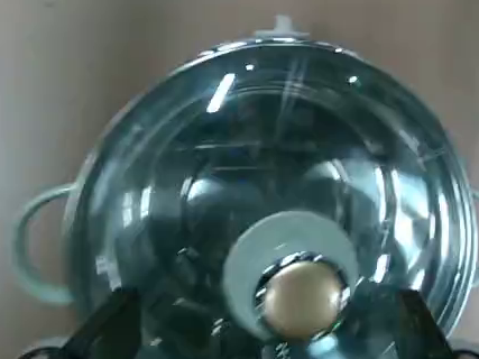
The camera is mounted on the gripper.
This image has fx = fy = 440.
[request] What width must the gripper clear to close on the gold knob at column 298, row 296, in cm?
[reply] 3.6 cm
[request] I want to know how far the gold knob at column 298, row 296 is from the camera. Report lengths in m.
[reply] 0.196 m
